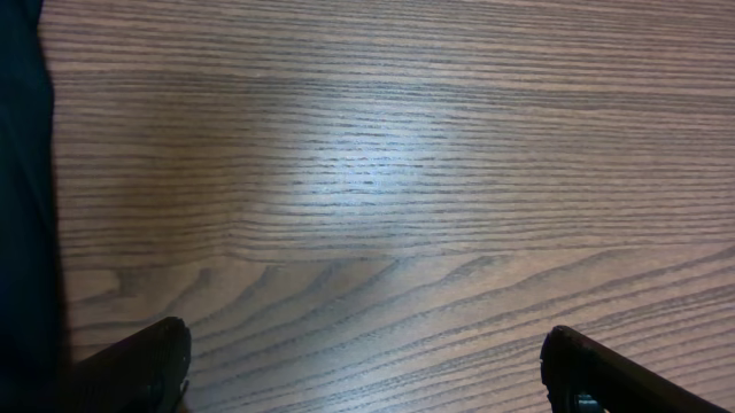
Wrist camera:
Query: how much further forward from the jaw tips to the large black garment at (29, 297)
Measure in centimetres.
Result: 4.8 centimetres
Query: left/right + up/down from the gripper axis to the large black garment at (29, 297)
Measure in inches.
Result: left: 5.4 inches, down: 1.1 inches
